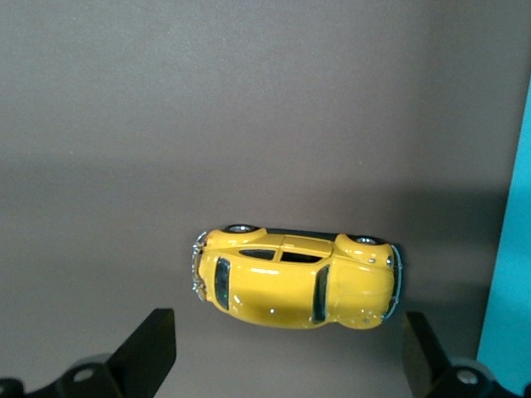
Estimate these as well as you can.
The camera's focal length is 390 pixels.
approach-axis distance from fingertips to the yellow beetle car (centimetres): 1.4
Fingers up or down in cam image for the yellow beetle car: up
